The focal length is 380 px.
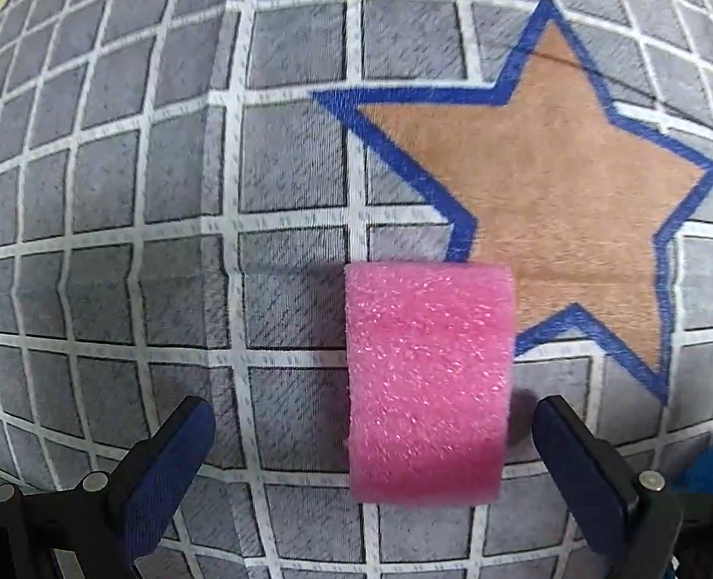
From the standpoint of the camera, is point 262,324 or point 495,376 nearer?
point 495,376

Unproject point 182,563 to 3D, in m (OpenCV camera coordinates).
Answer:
(-0.089, 0.137, 0.139)

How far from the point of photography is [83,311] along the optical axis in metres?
0.137

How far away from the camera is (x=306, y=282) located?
0.129 metres

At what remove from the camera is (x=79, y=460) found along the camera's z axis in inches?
5.58

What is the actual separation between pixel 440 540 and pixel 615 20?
0.248m

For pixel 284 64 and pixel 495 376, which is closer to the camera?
pixel 495 376

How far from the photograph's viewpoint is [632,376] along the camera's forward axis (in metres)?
0.120

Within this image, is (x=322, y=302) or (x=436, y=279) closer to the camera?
(x=436, y=279)

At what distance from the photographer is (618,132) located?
117 millimetres

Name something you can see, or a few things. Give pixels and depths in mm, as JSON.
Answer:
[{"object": "pink foam block", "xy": [427, 383], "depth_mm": 106}, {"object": "orange star", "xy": [556, 191], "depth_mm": 121}, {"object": "grey checked cloth", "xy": [147, 215], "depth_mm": 132}]

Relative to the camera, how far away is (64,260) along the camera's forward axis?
137 millimetres

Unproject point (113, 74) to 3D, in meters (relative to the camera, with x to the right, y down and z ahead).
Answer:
(-0.116, -0.101, 0.131)

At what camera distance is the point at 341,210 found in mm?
127

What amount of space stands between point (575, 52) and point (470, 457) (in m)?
0.163

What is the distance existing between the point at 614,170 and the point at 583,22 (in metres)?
0.073

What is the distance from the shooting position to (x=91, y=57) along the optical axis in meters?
0.132

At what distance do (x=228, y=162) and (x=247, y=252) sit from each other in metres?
0.035
